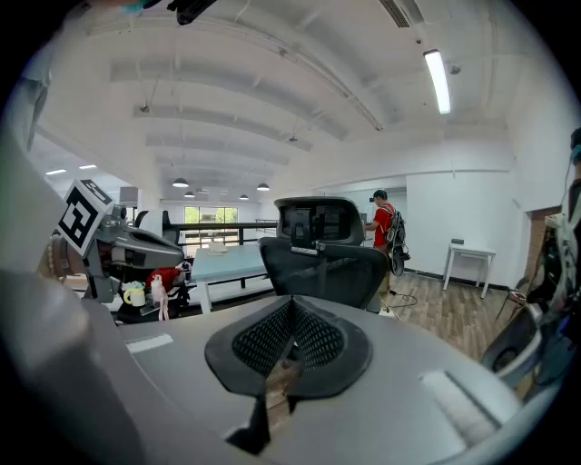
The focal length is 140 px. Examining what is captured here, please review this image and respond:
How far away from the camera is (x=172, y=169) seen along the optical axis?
13.258ft

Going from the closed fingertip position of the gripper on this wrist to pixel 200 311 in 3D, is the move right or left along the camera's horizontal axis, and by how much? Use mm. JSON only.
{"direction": "left", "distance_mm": 1133}

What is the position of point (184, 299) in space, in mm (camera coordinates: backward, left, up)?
(-907, 891, -584)

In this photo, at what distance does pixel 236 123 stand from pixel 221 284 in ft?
12.914

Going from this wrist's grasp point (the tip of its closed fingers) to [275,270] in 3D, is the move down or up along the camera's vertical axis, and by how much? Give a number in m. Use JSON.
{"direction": "down", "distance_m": 0.129}

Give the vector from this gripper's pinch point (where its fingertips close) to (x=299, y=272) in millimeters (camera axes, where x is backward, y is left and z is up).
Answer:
(-425, -40, -119)

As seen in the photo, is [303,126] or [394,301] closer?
[394,301]

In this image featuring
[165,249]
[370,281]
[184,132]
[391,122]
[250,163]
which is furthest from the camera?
[250,163]

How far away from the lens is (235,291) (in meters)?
1.708

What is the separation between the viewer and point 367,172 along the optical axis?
3.042 meters

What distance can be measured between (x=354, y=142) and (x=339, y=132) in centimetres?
51.1

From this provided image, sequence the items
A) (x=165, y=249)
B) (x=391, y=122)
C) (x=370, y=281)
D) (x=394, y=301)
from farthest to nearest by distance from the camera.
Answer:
1. (x=391, y=122)
2. (x=394, y=301)
3. (x=370, y=281)
4. (x=165, y=249)

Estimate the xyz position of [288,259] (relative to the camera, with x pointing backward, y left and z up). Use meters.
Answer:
(-0.534, 0.011, -0.117)

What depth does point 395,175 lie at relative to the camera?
2.500 meters

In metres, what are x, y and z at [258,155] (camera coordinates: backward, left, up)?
(-4.414, 1.149, 2.608)

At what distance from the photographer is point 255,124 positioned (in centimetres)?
322.7

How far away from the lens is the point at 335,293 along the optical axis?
486mm

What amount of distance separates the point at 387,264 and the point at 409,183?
3.129 m

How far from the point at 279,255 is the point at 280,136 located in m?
4.318

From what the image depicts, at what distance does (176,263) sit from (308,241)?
0.325m

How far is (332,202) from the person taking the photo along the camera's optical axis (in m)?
0.379

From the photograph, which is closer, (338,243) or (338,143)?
(338,243)

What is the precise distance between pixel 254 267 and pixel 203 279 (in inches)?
13.50

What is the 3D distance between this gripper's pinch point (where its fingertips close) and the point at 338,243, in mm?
347

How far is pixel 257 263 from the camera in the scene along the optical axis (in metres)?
0.992

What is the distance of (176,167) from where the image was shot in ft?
12.971

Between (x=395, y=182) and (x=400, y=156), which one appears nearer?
(x=400, y=156)
